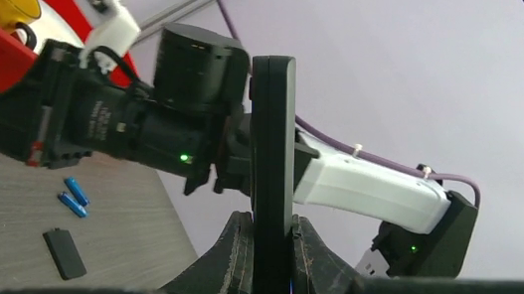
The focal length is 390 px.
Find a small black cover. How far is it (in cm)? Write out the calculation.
Location: (58, 239)
Edges: (54, 229), (75, 277)
Size in the image = sqrt((75 - 54)**2 + (277 - 229)**2) = 52 px
Physical size ~ 5.7 cm
Distance = focal length * physical size / size in the image = 390 * 5.7 / 52 = 42.8 cm
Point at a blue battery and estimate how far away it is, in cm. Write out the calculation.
Location: (74, 187)
Edges: (68, 178), (86, 205)
Size in the image = sqrt((86 - 68)**2 + (205 - 178)**2) = 32 px
Physical size ~ 4.2 cm
Distance = focal length * physical size / size in the image = 390 * 4.2 / 32 = 51.2 cm
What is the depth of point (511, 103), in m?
0.855
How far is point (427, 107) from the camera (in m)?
0.868
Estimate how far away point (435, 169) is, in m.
0.853
